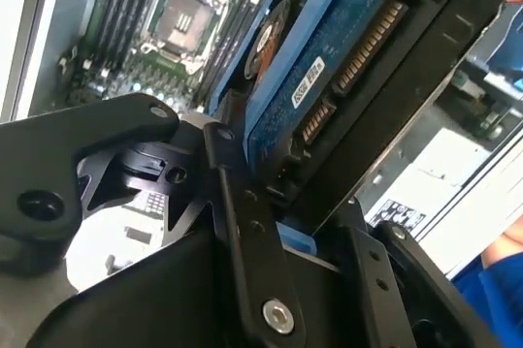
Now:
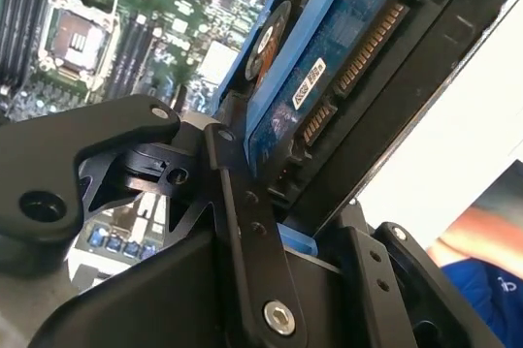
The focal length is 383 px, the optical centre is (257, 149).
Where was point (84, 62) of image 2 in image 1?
[187, 44]
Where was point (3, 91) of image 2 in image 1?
[104, 73]
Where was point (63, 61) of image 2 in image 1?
[165, 43]
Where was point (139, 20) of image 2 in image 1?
[252, 0]
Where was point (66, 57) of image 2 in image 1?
[169, 39]
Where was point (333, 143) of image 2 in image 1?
moved
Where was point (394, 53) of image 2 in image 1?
moved
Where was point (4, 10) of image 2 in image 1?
out of view
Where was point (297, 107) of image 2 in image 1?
moved
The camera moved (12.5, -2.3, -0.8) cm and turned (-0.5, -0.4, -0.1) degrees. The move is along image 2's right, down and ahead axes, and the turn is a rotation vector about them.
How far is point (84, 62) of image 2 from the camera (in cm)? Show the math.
In image 1: (187, 44)
Lens distortion: small
With the camera's turn undone = (187, 44) rotated by (0.5, 0.4, 0.1) degrees = (190, 40)
Shift in x = 190 - 84 = 106 px
Pixels from centre = 190 - 257 = -67 px
Depth = (focal length × move right - pixels from centre × move ahead) / shift = (383 × 12.5 - (-67) × (-0.8)) / 106 = (4787.5 - 53.6) / 106 = 4733.9 / 106 = 44.7 cm
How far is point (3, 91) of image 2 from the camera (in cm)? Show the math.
In image 1: (104, 73)
Lens distortion: small
With the camera's turn undone = (104, 73) rotated by (0.5, 0.4, 0.1) degrees = (107, 69)
Shift in x = 107 - 3 = 104 px
Pixels from centre = 107 - 257 = -150 px
Depth = (focal length × move right - pixels from centre × move ahead) / shift = (383 × 12.5 - (-150) × (-0.8)) / 104 = (4787.5 - 120) / 104 = 4667.5 / 104 = 44.9 cm
